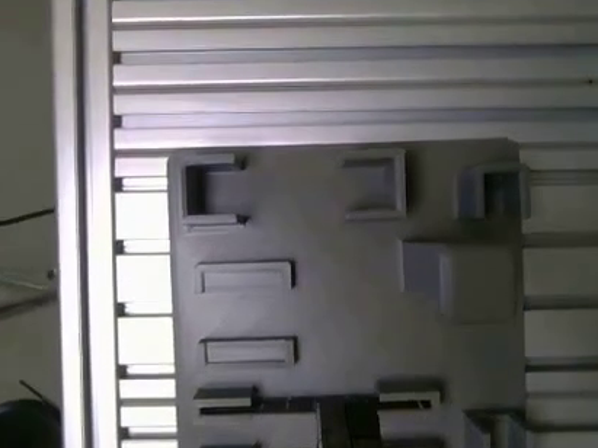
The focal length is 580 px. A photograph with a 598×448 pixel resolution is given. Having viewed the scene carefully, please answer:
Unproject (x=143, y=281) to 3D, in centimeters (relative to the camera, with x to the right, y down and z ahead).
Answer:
(-9.8, 3.6, 36.2)

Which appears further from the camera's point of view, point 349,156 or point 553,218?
point 553,218

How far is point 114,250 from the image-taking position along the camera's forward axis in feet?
1.192

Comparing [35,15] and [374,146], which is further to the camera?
[35,15]

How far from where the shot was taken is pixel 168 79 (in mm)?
364

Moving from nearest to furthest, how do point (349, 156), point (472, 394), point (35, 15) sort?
point (349, 156)
point (472, 394)
point (35, 15)

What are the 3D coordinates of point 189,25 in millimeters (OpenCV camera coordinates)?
(-68, -124, 365)

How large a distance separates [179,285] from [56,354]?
36.86 inches

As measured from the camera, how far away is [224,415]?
335 mm

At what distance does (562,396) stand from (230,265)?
0.224 m

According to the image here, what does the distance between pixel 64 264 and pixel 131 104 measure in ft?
0.359

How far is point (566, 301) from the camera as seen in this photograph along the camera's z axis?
36.0cm

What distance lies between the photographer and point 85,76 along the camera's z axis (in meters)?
0.369

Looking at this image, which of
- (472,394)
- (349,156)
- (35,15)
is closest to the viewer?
(349,156)

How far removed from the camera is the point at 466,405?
13.79 inches

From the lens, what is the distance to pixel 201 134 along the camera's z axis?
0.363 meters

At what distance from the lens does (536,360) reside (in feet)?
1.174

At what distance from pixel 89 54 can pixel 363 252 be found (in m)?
0.213

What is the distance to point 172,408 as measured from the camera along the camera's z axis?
1.178 ft

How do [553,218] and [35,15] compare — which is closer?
[553,218]

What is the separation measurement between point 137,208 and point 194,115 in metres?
0.069

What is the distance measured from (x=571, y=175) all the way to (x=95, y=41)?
31.0 centimetres

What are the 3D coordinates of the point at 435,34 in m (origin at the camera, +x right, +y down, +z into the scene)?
(0.085, -0.118, 0.361)
